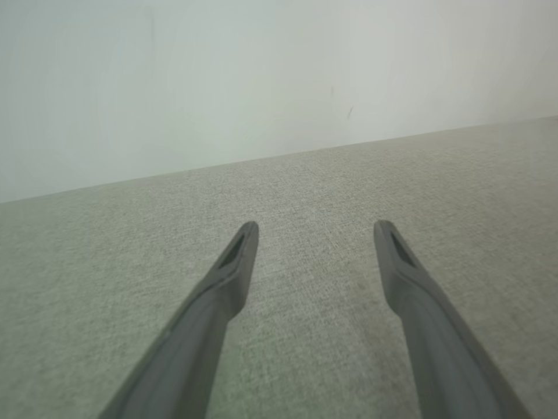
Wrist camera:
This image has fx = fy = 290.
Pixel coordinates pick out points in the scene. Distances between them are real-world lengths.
Prompt: Judging from the image, how far is the spot at pixel (332, 315) from the spot at pixel (294, 394)? Answer in a sentence.
Response: My estimate is 3.3 centimeters.

Prompt: distance camera the spot at pixel (304, 367)
Tell me briefly.
Response: 9.5 centimeters, roughly.

Prompt: Please compute the straight-line distance between the spot at pixel (348, 175) and the spot at pixel (24, 41). Tell me briefly.
Response: Looks like 40.3 centimeters.

Prompt: How far back is the spot at pixel (348, 175) relative to the spot at pixel (332, 315), as seen by the camera? Tell me briefly.
Response: 11.5 centimeters more distance.

